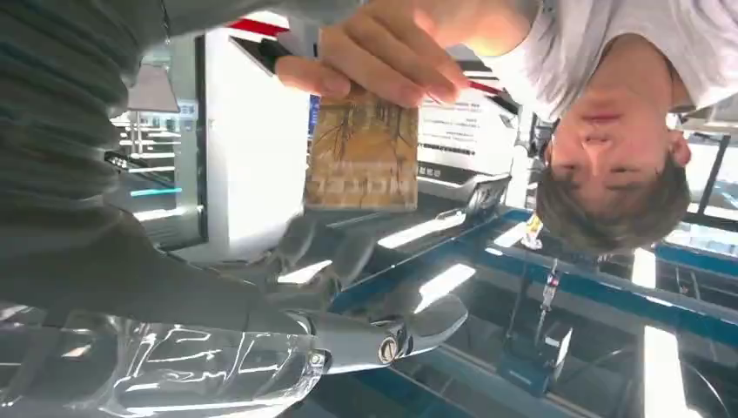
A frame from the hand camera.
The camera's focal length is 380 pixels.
pixel (542, 380)/pixel (466, 364) closer to camera = Pixel (542, 380).
pixel (501, 389) range from camera = 6.9ft.
distance from camera to pixel (515, 347) = 6.5ft.
